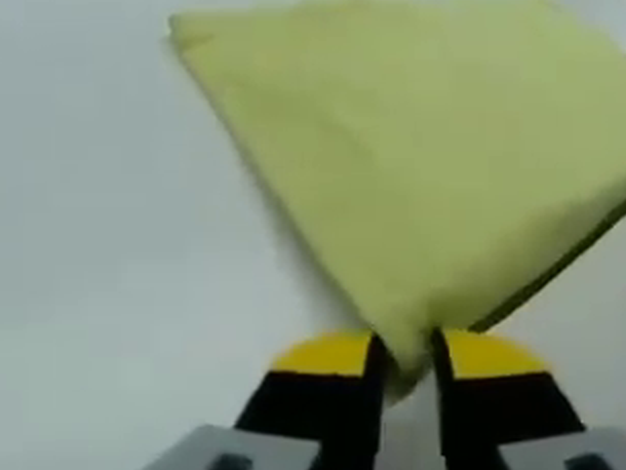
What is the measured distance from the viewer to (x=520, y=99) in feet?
0.706

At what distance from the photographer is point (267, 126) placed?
0.601ft

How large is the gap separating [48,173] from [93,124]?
0.108ft

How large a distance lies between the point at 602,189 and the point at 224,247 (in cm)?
17.8

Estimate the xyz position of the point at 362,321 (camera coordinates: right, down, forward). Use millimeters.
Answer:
(15, 28, 138)

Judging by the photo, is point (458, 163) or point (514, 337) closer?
point (514, 337)

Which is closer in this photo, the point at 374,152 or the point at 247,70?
the point at 374,152

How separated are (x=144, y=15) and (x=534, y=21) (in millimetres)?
313

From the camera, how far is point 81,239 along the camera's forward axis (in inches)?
5.58

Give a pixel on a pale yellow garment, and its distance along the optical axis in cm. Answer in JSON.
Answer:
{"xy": [436, 130], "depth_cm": 19.0}

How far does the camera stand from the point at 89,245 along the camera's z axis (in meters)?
0.141

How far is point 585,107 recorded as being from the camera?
0.224 metres

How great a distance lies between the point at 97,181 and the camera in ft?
0.513

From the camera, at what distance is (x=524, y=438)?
0.068 metres

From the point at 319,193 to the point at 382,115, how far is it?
0.057m

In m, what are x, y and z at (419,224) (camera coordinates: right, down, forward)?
(0.039, -0.003, 0.155)

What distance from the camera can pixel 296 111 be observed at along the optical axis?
0.619 ft

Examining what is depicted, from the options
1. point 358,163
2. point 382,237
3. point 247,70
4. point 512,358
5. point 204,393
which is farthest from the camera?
point 247,70
